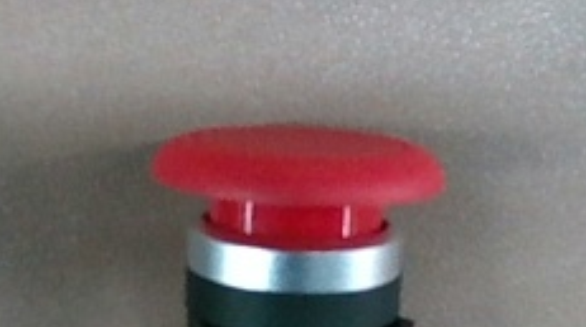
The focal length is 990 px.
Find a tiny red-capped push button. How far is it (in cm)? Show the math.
Location: (282, 186)
Edge pixels: (157, 179), (436, 194)
Size in the image = √((436 − 157)² + (194 − 179)²) = 279 px
Actual size ≈ 3.8 cm
Distance = focal length × actual size / size in the image = 990 × 3.8 / 279 = 13.5 cm
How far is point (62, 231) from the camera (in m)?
0.15
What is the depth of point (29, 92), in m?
0.15
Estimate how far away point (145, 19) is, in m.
0.15
